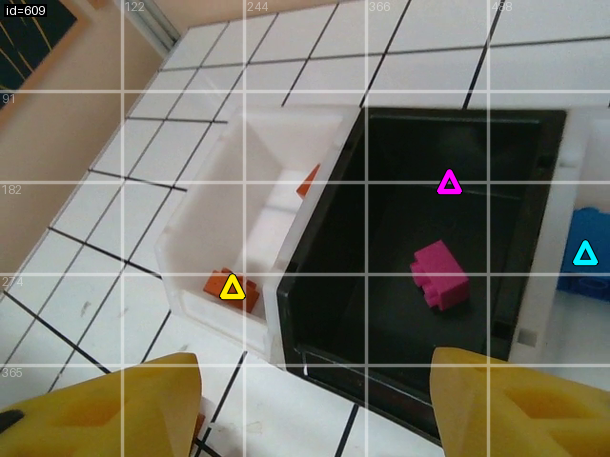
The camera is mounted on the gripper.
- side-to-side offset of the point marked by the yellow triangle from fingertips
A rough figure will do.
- Left by 59mm.
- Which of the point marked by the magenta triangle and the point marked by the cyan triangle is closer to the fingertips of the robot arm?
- The point marked by the cyan triangle.
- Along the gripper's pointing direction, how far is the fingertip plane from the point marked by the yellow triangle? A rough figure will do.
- 176mm.
